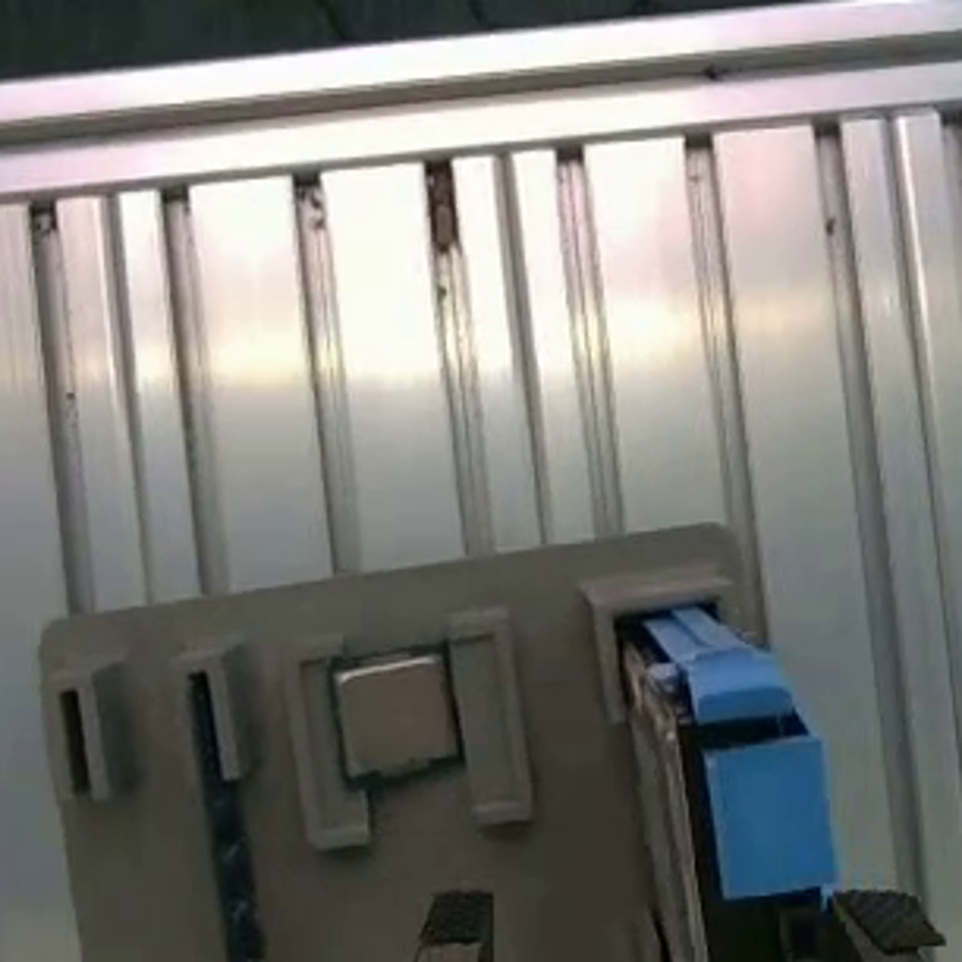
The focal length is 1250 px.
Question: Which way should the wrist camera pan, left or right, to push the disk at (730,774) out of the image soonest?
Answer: left

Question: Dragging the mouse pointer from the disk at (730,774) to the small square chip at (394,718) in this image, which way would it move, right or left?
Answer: left

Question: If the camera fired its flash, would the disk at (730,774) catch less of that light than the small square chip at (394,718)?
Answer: no

